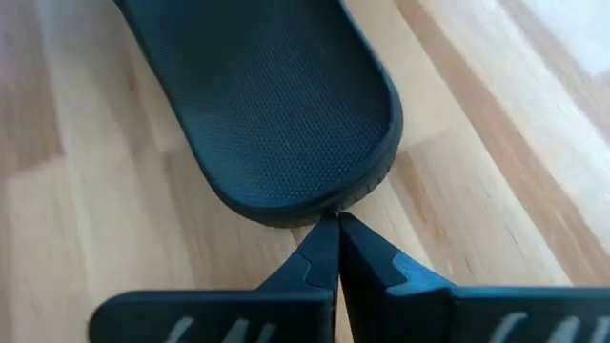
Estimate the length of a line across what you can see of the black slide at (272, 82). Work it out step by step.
Real size ≈ 8.8 cm
Edge pixels: (183, 128), (363, 36)
Size in the image = √((363 − 183)² + (128 − 36)²) = 202 px
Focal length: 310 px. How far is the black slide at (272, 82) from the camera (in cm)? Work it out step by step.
Depth = focal length × real size / size in the image = 310 × 8.8 / 202 = 13.5 cm
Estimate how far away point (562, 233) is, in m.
0.121
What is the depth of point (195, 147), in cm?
13.0
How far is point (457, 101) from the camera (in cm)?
13.8
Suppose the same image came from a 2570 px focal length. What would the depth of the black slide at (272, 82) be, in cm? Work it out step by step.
Depth = focal length × real size / size in the image = 2570 × 8.8 / 202 = 112.0 cm
